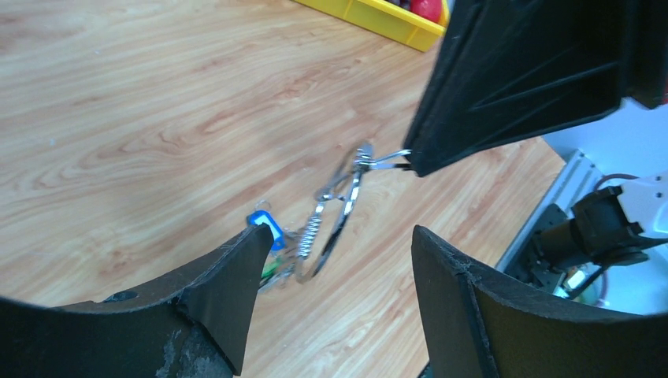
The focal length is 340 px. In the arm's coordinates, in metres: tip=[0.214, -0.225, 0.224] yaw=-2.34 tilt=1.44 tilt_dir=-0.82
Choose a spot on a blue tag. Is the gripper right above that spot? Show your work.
Blue tag: pixel (261, 214)
Spot straight below the gripper: (261, 319)
Gap right in the image ≈ -0.015 m
Gap up in the image ≈ 0.106 m
Image right, in the arm's axes = (cos(yaw), sin(yaw)) = (cos(-2.34), sin(-2.34)) = (-0.696, -0.718)
Image up, in the arm's axes = (-sin(yaw), cos(yaw)) = (0.718, -0.696)
Move = gap right × image right + gap up × image up = -0.015 × (-0.696, -0.718) + 0.106 × (0.718, -0.696) = (0.087, -0.063) m
New position = tip + move = (0.214, -0.225) + (0.087, -0.063) = (0.301, -0.288) m
Length of the move = √(0.087² + (-0.063)²) = 0.107 m
Lined up (within 0.02 m)? 0.107 ≥ 0.02, so no
